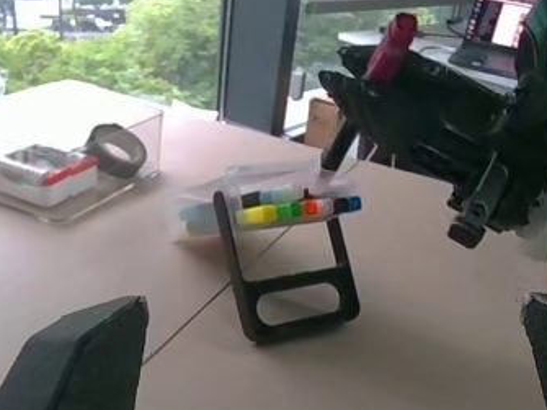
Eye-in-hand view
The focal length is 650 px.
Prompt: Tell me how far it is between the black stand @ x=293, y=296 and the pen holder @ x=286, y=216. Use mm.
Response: It's about 71 mm.

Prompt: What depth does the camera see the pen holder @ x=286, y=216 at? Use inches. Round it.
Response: Approximately 15 in.

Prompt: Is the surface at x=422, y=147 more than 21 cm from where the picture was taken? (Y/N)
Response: Y.

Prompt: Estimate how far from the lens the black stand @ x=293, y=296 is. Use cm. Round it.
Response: Approximately 43 cm.

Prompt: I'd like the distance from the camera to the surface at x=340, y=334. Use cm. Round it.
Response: Looks like 41 cm.

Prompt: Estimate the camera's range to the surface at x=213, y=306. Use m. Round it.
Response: About 0.42 m.

